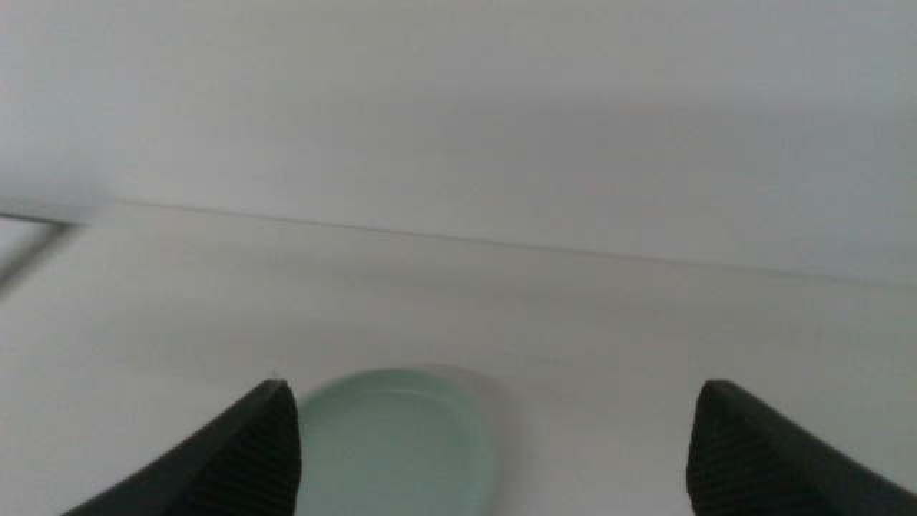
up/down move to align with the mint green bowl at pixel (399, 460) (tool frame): Down by 25.3cm
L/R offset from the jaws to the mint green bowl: Left by 5.5cm
